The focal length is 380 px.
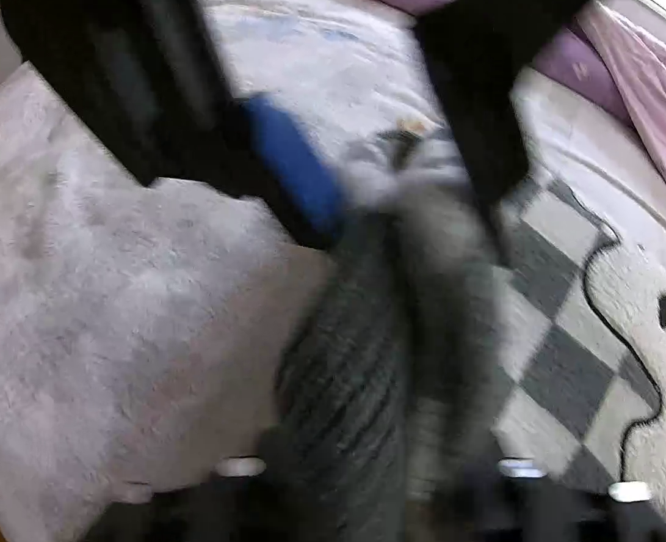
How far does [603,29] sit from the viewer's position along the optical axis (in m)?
0.508

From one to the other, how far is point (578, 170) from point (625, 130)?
0.314 meters

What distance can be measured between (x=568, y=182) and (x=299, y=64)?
36.8cm

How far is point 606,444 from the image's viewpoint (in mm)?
191

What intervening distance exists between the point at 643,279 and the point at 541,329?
17.7 centimetres

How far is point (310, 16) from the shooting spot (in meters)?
0.569

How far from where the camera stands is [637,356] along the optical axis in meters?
0.235

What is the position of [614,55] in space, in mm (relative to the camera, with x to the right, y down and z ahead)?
(536, -448, 510)

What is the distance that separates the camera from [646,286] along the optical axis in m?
0.289

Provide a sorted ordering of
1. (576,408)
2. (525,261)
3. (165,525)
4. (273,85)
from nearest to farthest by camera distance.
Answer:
(165,525) → (576,408) → (525,261) → (273,85)

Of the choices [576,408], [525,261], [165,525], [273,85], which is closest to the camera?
[165,525]

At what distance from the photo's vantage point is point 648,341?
0.245 metres

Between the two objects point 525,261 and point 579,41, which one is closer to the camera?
point 525,261

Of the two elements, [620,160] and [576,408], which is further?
[620,160]

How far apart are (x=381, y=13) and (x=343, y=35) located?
17.6 centimetres

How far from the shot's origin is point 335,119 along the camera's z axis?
0.380 m

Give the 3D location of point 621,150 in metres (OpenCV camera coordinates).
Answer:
(0.469, -0.215, 0.477)

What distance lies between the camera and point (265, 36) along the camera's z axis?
502 mm

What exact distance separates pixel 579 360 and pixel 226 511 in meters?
0.258

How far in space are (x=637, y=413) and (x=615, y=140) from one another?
0.509 metres

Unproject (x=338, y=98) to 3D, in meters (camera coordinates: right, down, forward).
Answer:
(0.002, -0.198, 0.407)

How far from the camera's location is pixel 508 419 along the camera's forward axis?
20.7cm

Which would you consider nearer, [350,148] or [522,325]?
[522,325]
